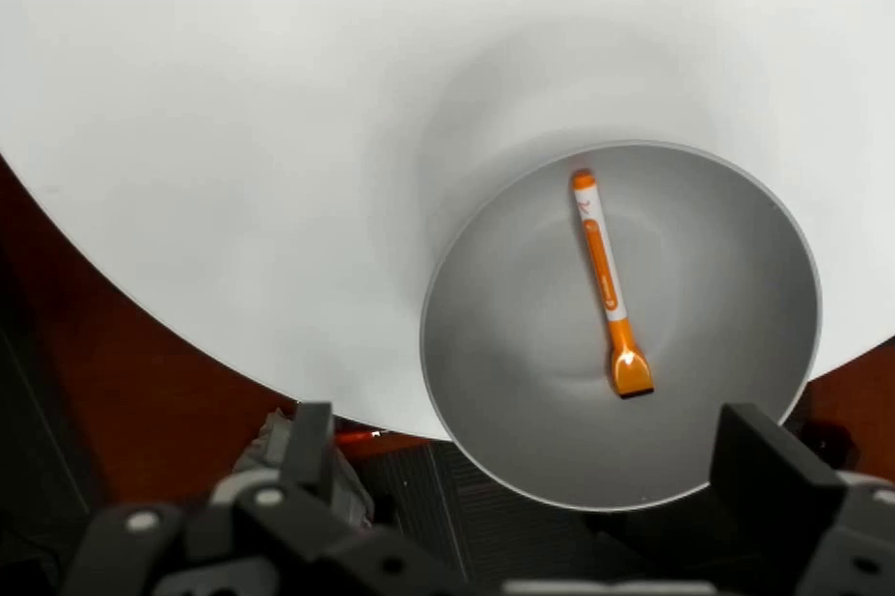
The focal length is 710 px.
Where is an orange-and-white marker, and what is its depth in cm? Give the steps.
Location: (603, 270)
Opposite edges: (576, 172), (635, 395)
Size in the image = sqrt((635 - 576)^2 + (395 - 172)^2) = 231 px
Physical size: about 11.3 cm
Distance from the camera = focal length * physical size / size in the image = 710 * 11.3 / 231 = 34.7 cm
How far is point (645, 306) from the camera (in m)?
0.35
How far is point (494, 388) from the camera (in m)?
0.35
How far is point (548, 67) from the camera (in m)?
0.33
